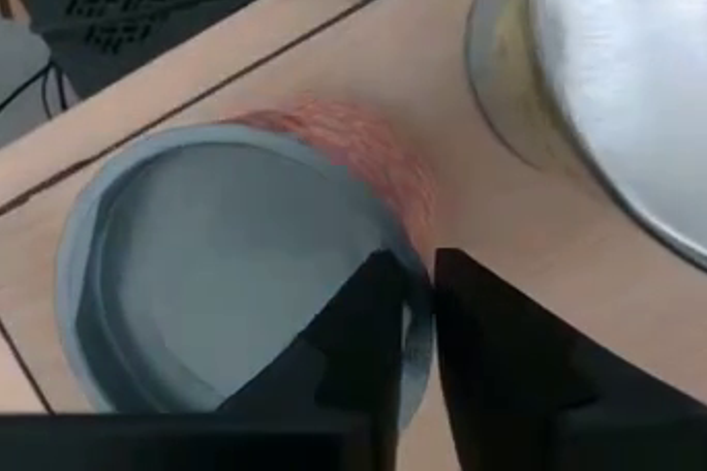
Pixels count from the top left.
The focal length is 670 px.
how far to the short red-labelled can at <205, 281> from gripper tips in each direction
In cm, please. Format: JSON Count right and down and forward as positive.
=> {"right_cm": -3.6, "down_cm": 0.5, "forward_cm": 0.8}
